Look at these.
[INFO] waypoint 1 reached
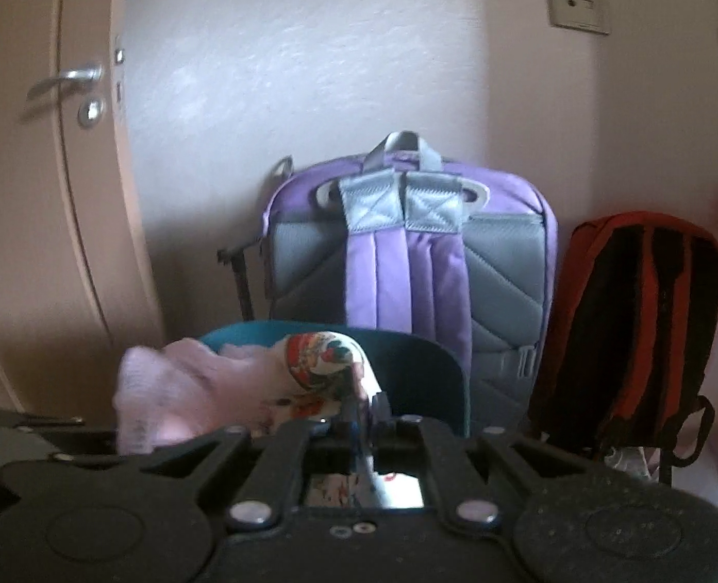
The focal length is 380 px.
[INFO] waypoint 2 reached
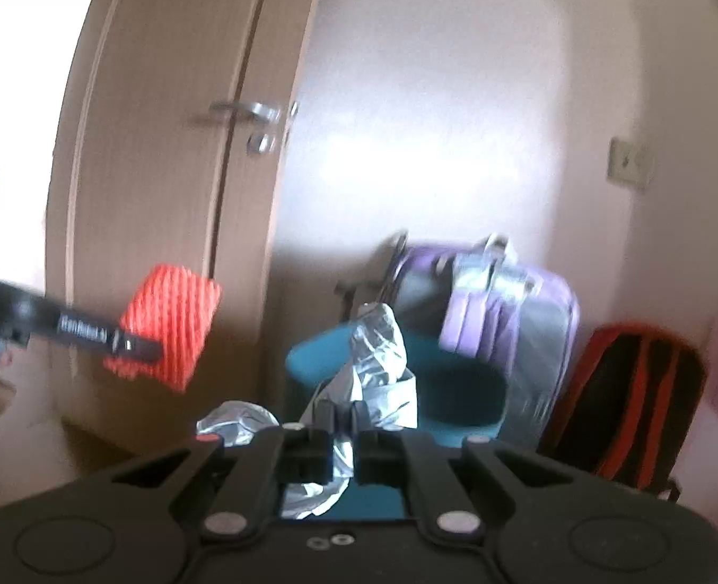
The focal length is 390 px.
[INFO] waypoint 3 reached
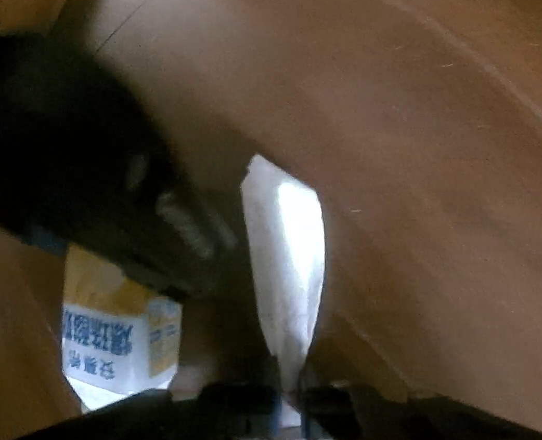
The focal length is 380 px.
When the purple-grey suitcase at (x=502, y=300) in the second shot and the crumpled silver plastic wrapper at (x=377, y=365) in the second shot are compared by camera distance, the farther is the purple-grey suitcase.
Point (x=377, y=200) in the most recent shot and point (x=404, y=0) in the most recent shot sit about 0.112 m from each other.
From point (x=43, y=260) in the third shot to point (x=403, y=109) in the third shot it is 0.215 m.
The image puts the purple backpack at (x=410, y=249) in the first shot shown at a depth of 0.331 m.
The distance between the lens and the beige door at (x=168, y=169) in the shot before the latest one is 0.812 m.
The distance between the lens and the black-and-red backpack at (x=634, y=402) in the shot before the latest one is 0.541 m.
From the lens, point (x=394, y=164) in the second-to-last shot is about 0.775 m away.
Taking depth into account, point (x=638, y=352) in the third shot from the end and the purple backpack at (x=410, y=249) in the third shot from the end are 0.341 m apart.
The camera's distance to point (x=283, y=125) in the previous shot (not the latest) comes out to 0.745 m.
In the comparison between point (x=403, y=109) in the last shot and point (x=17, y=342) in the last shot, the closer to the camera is point (x=403, y=109) in the last shot.
